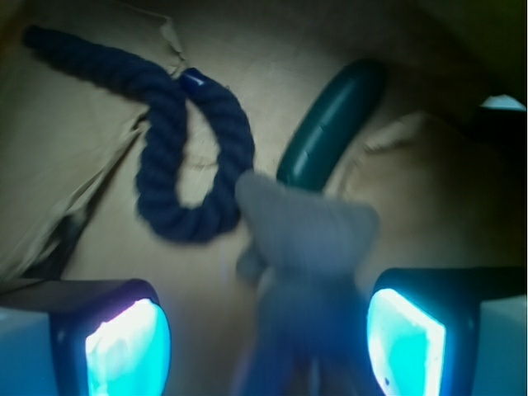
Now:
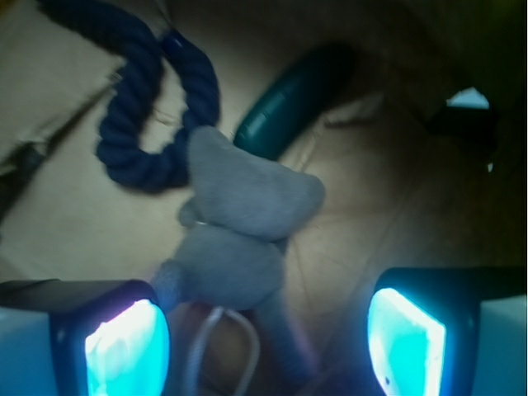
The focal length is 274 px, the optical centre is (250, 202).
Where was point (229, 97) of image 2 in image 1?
[259, 130]
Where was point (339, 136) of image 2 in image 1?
[381, 159]
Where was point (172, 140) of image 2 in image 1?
[211, 186]
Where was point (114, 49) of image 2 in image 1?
[131, 96]
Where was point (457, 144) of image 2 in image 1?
[499, 151]
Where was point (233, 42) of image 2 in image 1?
[254, 70]
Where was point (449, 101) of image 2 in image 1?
[485, 106]
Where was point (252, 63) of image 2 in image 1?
[277, 90]
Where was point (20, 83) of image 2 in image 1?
[40, 145]
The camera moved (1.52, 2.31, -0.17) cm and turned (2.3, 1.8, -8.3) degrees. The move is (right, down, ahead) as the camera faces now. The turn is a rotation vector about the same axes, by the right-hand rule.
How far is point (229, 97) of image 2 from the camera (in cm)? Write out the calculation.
In image 1: (259, 130)
Lens distortion: small
Without the rotation = (259, 130) rotated by (-2.3, -1.8, 8.3) degrees = (260, 143)
Disparity in y = 143 − 97 = 46 px
Pixels from centre = 143 − 202 = -59 px
Depth = (focal length × move down − pixels from centre × move ahead) ÷ disparity = (274 × 2.31 − (-59) × (-0.17)) ÷ 46 = (632.94 − 10.03) ÷ 46 = 622.91 ÷ 46 = 13.5 cm
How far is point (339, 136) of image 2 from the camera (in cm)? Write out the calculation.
In image 1: (381, 159)
Lens distortion: small
Without the rotation = (381, 159) rotated by (-2.3, -1.8, 8.3) degrees = (374, 189)
Disparity in y = 189 − 136 = 53 px
Pixels from centre = 189 − 202 = -13 px
Depth = (focal length × move down − pixels from centre × move ahead) ÷ disparity = (274 × 2.31 − (-13) × (-0.17)) ÷ 53 = (632.94 − 2.21) ÷ 53 = 630.73 ÷ 53 = 11.9 cm
